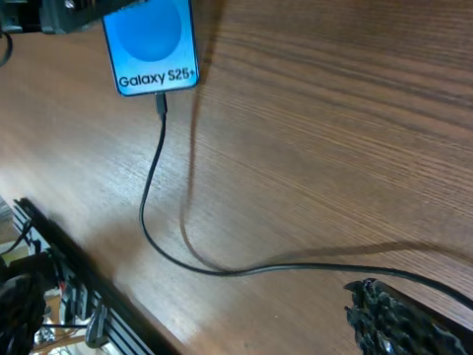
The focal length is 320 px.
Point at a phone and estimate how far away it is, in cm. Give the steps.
Position in the image: (149, 29)
Edges: (110, 51), (193, 41)
Size in the image = √((193 − 110)² + (51 − 41)²) = 84 px
Physical size ≈ 7.2 cm
Distance from the camera = focal length × physical size ÷ size in the image = 320 × 7.2 ÷ 84 = 27.4 cm
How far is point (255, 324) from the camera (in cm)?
29.3
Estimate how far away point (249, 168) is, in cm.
27.4
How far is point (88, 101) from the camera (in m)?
0.437
